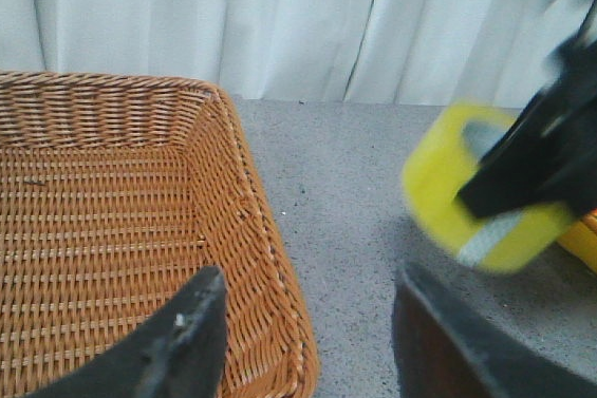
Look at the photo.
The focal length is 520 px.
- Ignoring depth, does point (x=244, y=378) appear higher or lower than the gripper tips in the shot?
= lower
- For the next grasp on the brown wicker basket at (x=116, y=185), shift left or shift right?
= left
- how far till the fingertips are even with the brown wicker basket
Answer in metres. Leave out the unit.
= 0.303
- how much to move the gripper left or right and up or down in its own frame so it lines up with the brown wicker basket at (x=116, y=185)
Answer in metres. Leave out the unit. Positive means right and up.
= -0.153, -0.084
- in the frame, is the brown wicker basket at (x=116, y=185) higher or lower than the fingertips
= higher
